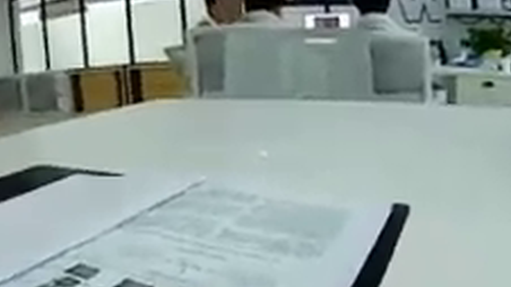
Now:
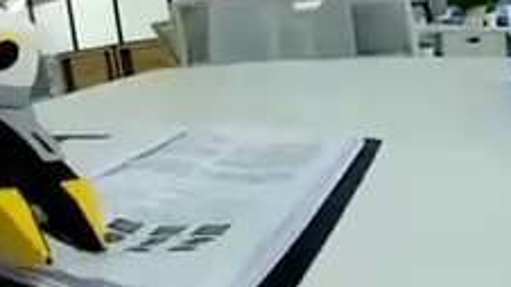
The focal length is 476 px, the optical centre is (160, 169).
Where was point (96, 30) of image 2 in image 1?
[108, 49]
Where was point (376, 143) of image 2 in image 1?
[404, 209]
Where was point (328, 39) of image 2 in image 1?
[345, 78]
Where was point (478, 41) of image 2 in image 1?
[492, 86]
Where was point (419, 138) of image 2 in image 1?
[445, 203]
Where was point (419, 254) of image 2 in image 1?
out of view
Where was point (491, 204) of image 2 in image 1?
out of view
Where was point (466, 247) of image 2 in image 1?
out of view
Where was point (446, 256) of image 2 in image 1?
out of view
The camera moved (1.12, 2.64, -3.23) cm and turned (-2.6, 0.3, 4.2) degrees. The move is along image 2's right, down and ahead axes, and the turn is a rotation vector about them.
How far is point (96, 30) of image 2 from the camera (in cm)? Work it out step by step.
Match in image 1: (108, 49)
Lens distortion: too large to triangulate
Depth by eye: about 585.2 cm
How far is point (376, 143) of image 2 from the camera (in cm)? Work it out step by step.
Match in image 1: (404, 209)
Lens distortion: too large to triangulate
Depth by eye: about 41.0 cm
